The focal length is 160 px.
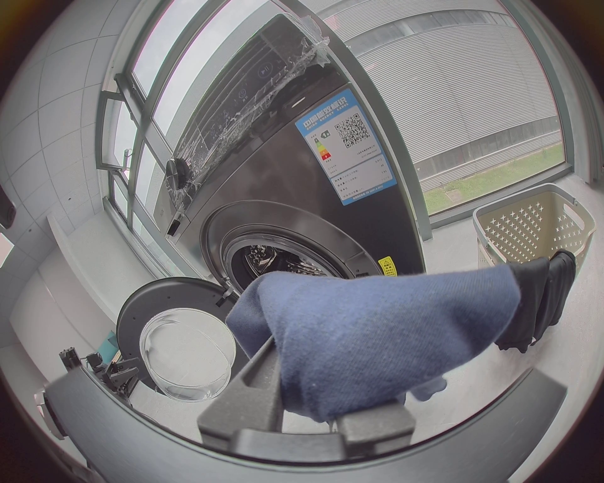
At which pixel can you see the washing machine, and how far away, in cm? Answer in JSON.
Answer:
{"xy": [270, 169], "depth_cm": 19.5}

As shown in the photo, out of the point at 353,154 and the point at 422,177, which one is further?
the point at 422,177

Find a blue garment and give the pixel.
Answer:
[389, 333]

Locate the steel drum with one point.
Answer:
[266,256]

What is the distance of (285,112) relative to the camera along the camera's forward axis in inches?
5.78

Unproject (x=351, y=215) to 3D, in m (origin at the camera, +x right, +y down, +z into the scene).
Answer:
(0.061, -0.032, 0.199)

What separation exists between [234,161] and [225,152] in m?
0.017

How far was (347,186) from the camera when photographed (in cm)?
17.8

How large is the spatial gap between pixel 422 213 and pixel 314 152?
2.764 ft

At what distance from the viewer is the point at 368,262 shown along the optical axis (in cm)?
23.8

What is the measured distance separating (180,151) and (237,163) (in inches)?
5.35

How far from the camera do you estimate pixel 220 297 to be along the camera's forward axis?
43.2 cm

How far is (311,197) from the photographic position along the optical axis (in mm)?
202

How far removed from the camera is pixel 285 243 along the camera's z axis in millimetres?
274

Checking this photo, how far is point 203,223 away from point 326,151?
0.286 meters

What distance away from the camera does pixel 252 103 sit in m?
0.141

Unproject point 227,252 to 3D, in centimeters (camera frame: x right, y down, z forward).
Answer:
(-17.1, 2.7, 35.2)

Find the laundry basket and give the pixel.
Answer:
(528, 220)

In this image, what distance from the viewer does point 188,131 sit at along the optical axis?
19.5 centimetres

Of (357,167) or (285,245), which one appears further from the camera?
(285,245)

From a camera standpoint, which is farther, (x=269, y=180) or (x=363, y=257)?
(x=363, y=257)
